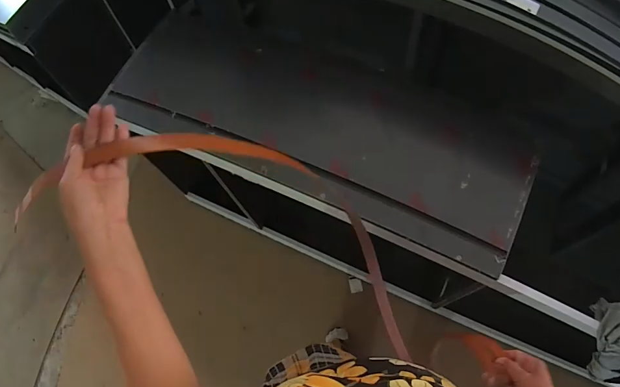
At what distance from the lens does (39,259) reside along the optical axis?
137.1 centimetres

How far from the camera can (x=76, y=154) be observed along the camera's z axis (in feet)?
1.175

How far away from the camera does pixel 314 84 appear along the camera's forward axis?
866 mm

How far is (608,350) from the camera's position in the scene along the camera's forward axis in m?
0.564

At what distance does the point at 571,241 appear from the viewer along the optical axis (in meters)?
1.159

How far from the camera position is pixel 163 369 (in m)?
0.336

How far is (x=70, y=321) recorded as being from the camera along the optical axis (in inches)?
52.61

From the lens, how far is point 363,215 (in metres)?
0.718

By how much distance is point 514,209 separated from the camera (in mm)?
677
